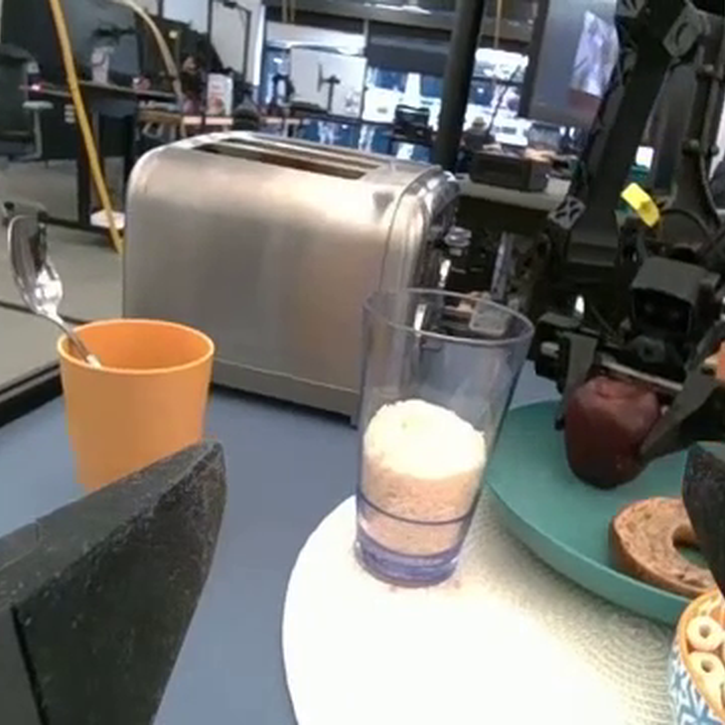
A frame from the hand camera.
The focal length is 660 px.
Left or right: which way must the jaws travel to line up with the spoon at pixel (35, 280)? left
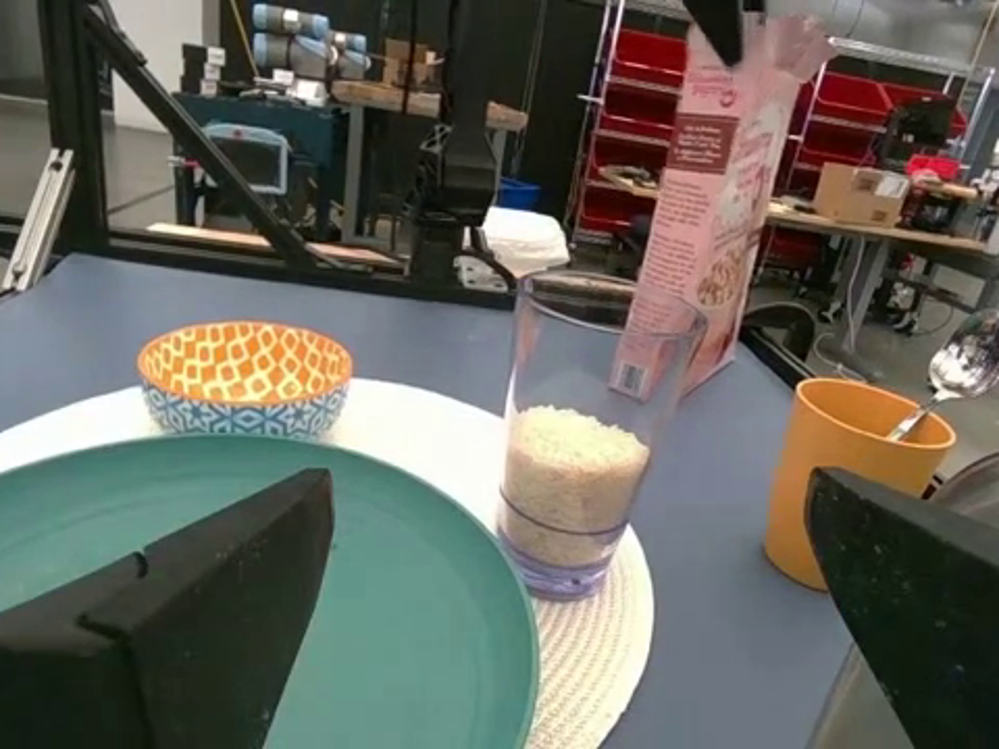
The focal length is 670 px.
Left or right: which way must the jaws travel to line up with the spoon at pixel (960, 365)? right
